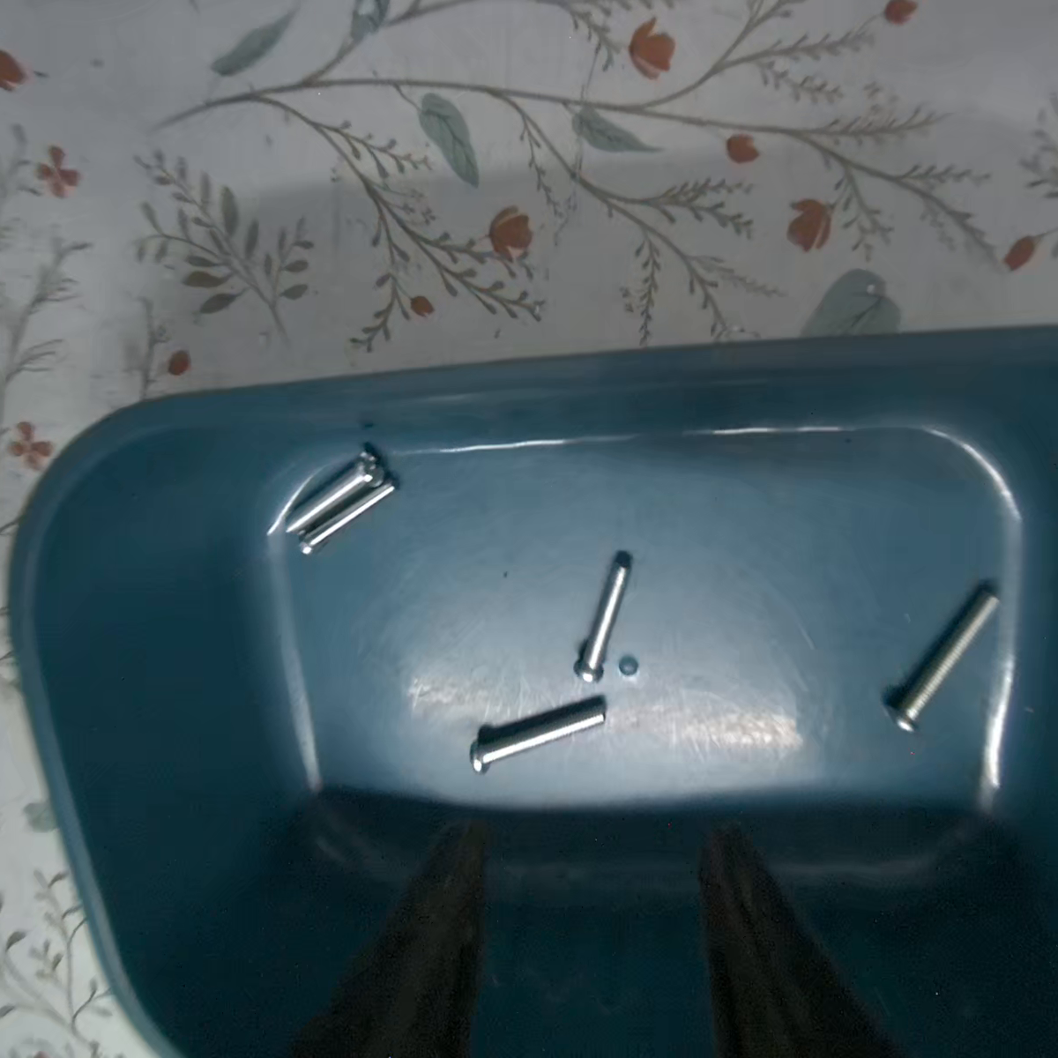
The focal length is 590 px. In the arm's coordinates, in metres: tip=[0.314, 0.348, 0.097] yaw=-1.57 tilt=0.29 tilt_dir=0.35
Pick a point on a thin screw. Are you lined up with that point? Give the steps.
Thin screw: pixel (593, 651)
Where the gripper would land: (633, 644)
Error right in the image ≈ -0.012 m
Error up in the image ≈ -0.001 m
Image right, in the arm's axes = (cos(yaw), sin(yaw)) = (cos(-1.57), sin(-1.57)) = (0.001, -1.000)
Image up, in the arm's axes = (-sin(yaw), cos(yaw)) = (1.000, 0.001)
Move = error right × image right + error up × image up = -0.012 × (0.001, -1.000) + (-0.001) × (1.000, 0.001) = (-0.001, 0.012) m
Target = tip + move = (0.314, 0.348) + (-0.001, 0.012) = (0.313, 0.360) m
Length of the move = √((-0.001)² + 0.012²) = 0.012 m
Lined up (within 0.02 m)? 0.012 < 0.02, so yes
